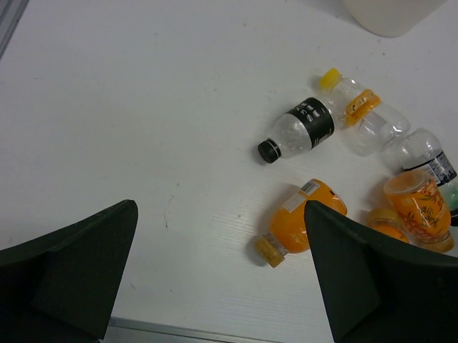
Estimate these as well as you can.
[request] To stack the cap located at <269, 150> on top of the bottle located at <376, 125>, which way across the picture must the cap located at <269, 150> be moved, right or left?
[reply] Right.
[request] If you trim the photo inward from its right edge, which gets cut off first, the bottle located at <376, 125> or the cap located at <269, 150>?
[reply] The bottle.
